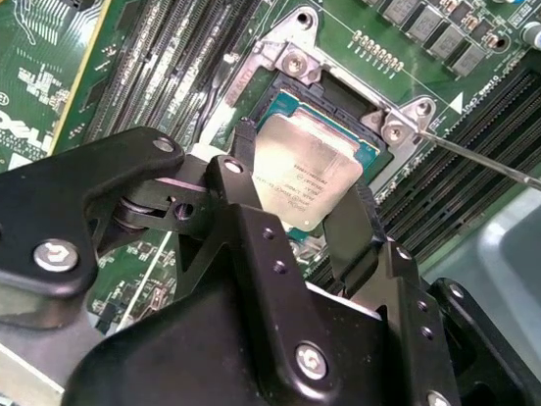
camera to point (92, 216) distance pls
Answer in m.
0.082
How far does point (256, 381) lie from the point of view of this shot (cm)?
6.2
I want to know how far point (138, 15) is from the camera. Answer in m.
0.129
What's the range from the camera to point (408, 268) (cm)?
11.4
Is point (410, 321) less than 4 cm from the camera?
no
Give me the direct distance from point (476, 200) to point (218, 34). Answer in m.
0.127
